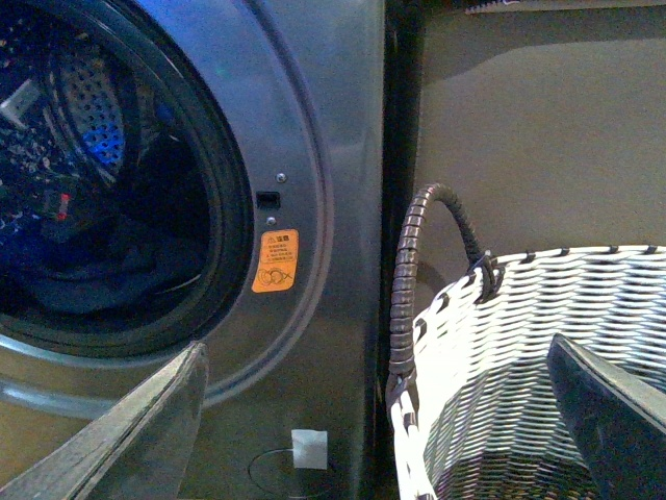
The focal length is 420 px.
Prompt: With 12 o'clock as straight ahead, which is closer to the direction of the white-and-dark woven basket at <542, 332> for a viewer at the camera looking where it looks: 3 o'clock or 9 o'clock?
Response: 3 o'clock.

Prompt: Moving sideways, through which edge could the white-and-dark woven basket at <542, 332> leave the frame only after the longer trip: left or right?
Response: Left.

